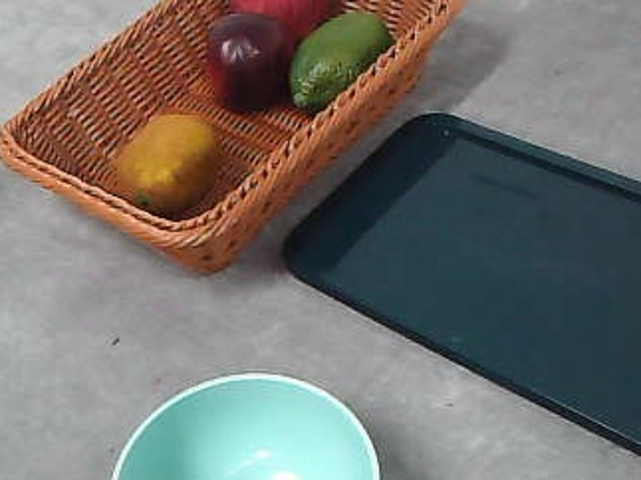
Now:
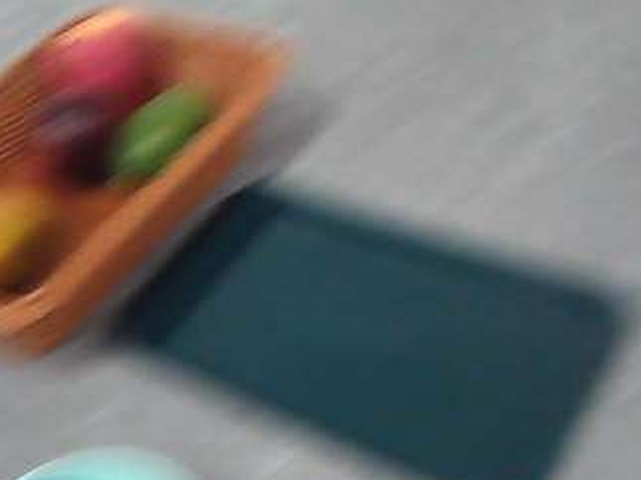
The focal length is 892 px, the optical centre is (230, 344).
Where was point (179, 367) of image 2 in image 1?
[347, 295]
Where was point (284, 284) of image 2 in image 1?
[458, 219]
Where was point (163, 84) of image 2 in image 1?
[336, 9]
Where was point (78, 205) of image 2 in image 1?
[248, 129]
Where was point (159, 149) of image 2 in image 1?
[332, 77]
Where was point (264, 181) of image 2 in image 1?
[440, 113]
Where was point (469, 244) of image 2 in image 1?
out of view
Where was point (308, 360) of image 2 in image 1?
[481, 297]
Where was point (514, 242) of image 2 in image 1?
out of view
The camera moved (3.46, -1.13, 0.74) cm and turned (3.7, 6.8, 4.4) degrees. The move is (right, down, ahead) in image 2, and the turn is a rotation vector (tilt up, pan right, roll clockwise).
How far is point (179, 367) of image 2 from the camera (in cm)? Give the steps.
In image 1: (347, 295)
Lens distortion: small
Corrected for the turn = (347, 295) rotated by (-3.7, -6.8, -4.4) degrees = (239, 348)
Shift in x = 239 − 179 = 60 px
Pixels from centre = 239 − 230 = 9 px
Depth = (focal length × move right − pixels from centre × move ahead) / shift = (892 × 3.46 − 9 × 0.74) / 60 = (3086.32 − 6.66) / 60 = 3079.66 / 60 = 51.3 cm
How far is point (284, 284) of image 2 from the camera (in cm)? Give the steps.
In image 1: (458, 219)
Lens distortion: small
Corrected for the turn = (458, 219) rotated by (-3.7, -6.8, -4.4) degrees = (339, 267)
Shift in x = 339 − 284 = 55 px
Pixels from centre = 339 − 230 = 109 px
Depth = (focal length × move right − pixels from centre × move ahead) / shift = (892 × 3.46 − 109 × 0.74) / 55 = (3086.32 − 80.66) / 55 = 3005.66 / 55 = 54.6 cm
